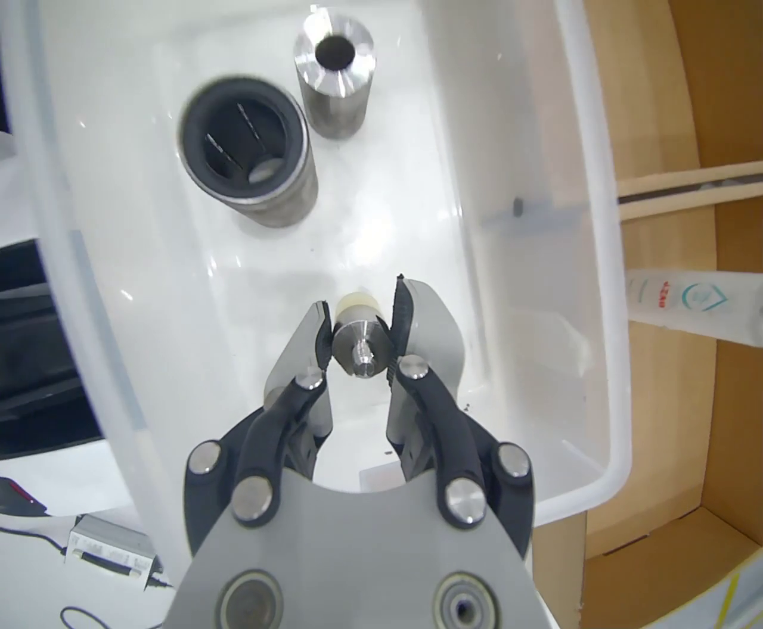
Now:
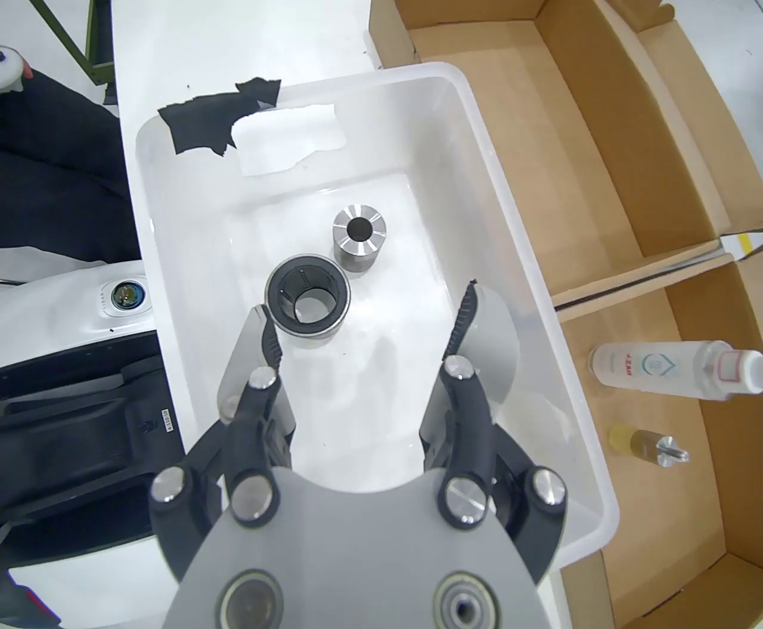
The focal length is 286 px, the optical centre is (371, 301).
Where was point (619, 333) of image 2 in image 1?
[652, 260]
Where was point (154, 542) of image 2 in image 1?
[132, 438]
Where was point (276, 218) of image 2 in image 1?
[223, 52]
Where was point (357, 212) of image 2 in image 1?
[333, 26]
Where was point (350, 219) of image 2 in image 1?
[321, 38]
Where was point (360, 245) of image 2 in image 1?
[336, 80]
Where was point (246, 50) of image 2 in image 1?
out of view
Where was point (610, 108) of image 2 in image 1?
out of view
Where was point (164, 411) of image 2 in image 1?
hidden
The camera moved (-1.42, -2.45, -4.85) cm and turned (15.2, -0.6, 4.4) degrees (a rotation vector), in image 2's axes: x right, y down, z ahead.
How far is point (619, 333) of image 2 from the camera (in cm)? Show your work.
Same point in image 1: (652, 260)
Lens distortion: too large to triangulate
Depth ≈ 25.8 cm
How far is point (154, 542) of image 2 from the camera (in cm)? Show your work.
Same point in image 1: (132, 438)
Lens distortion: too large to triangulate
Depth ≈ 40.0 cm
